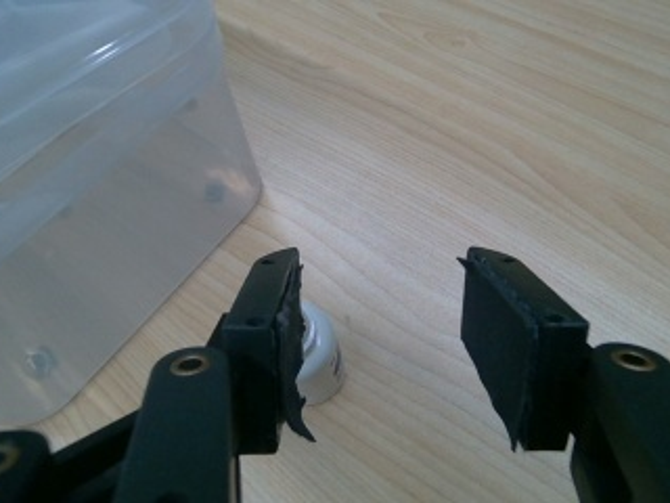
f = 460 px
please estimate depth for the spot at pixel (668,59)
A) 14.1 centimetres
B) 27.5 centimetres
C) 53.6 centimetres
B
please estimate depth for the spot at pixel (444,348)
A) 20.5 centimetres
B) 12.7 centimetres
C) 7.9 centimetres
A
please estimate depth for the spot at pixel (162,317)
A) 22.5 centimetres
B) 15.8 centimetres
A
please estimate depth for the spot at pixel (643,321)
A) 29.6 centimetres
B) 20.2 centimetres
B
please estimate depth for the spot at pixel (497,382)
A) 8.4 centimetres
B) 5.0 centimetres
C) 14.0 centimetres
A
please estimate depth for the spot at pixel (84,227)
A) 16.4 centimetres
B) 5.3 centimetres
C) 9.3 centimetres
A
